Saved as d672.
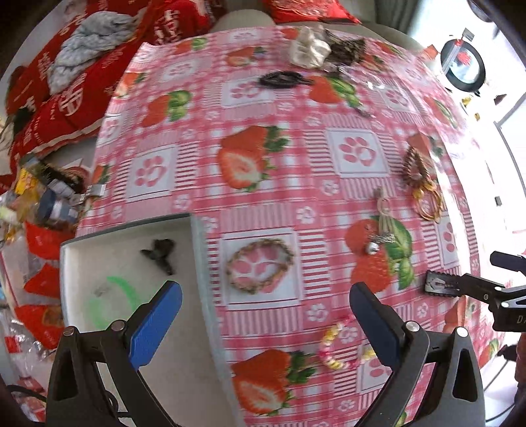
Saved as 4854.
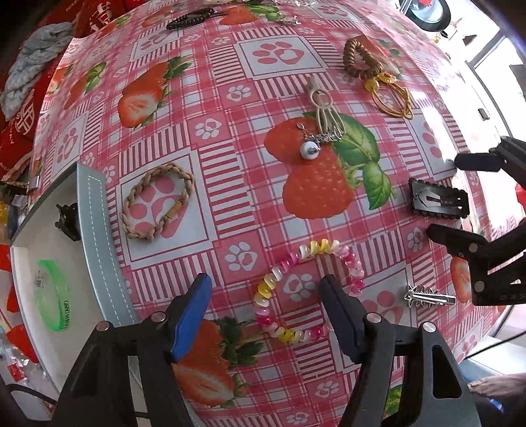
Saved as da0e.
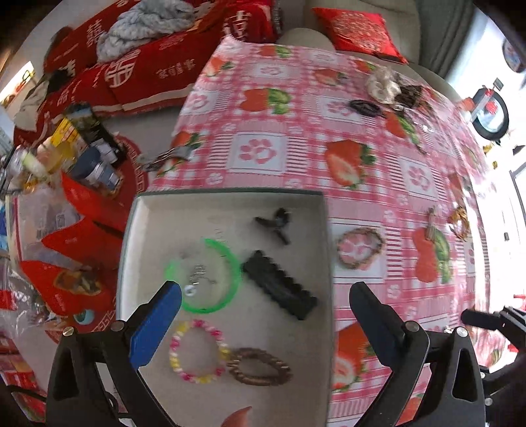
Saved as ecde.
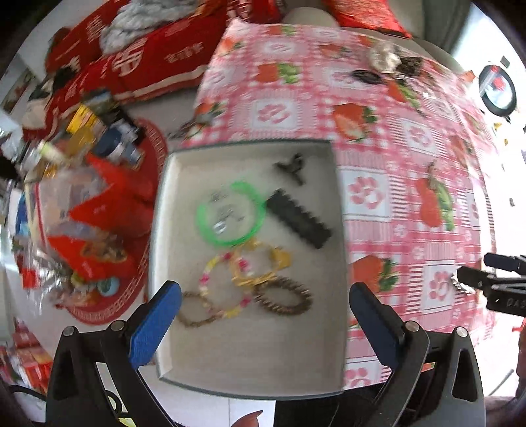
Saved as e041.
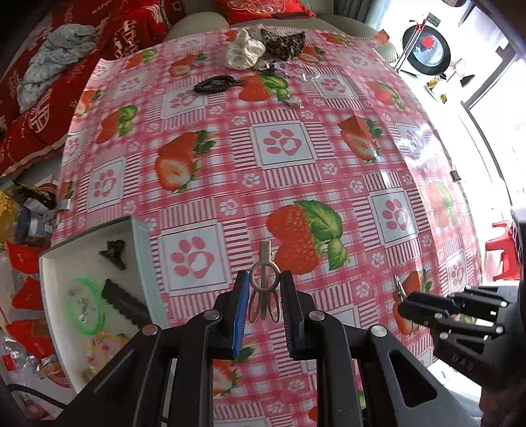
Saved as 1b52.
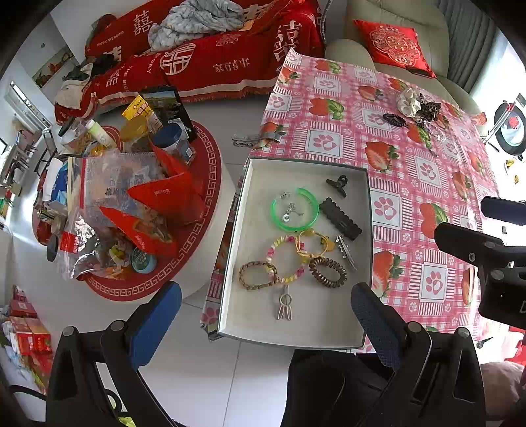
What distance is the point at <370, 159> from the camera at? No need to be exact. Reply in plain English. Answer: I'd estimate 14 inches.
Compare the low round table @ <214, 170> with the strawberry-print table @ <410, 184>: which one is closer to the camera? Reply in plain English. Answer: The strawberry-print table, I think.
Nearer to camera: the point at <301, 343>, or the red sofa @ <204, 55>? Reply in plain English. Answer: The point at <301, 343> sits closer.
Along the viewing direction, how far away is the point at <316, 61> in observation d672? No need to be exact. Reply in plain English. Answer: 10 inches, roughly.
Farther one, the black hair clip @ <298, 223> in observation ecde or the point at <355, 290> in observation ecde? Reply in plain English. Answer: My answer is the black hair clip @ <298, 223> in observation ecde.
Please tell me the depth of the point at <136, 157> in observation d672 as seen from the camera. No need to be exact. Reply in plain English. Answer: About 9 inches.
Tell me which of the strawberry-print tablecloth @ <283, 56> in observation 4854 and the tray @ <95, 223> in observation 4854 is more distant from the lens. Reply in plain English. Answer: The more distant is the strawberry-print tablecloth.
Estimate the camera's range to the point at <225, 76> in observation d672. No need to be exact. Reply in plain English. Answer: 10 inches, roughly.
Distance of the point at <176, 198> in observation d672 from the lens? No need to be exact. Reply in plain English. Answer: Roughly 8 inches.
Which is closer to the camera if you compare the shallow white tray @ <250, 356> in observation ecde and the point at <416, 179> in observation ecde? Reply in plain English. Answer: Going with the shallow white tray @ <250, 356> in observation ecde.
